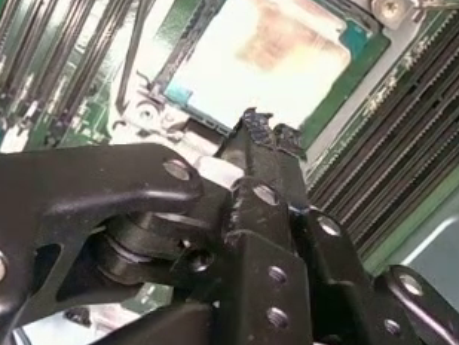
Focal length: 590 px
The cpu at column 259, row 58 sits 7.2 inches from the camera.
